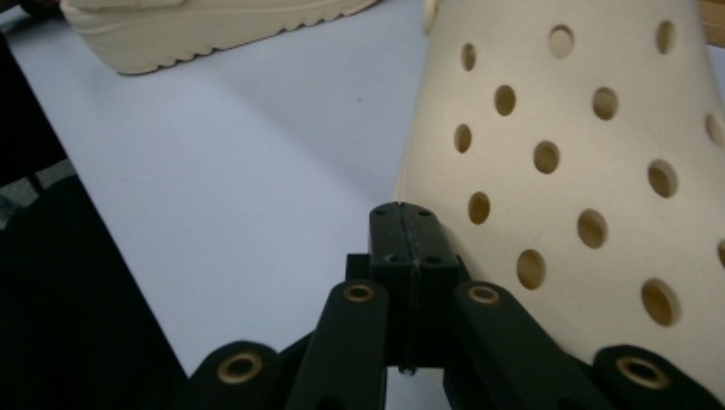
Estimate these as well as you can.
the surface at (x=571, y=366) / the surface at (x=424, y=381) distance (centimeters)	8.4
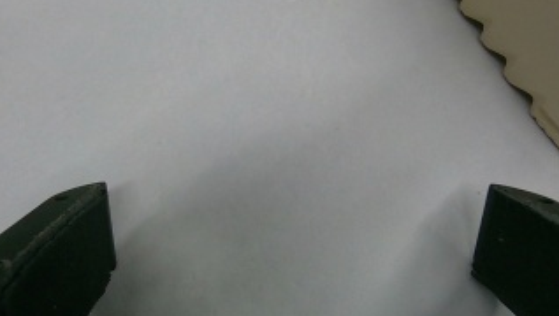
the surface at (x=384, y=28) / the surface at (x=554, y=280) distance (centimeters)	10.4
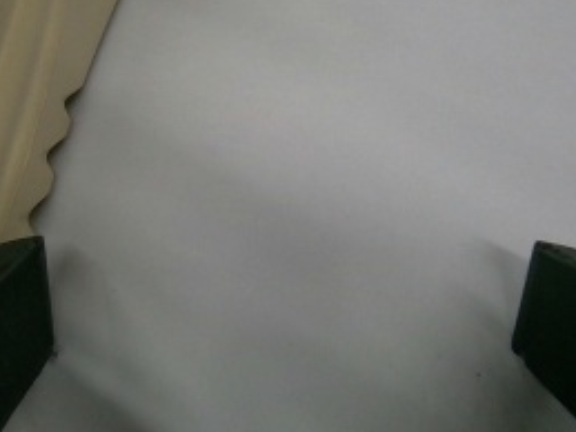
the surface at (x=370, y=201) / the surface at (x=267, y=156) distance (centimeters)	3.3
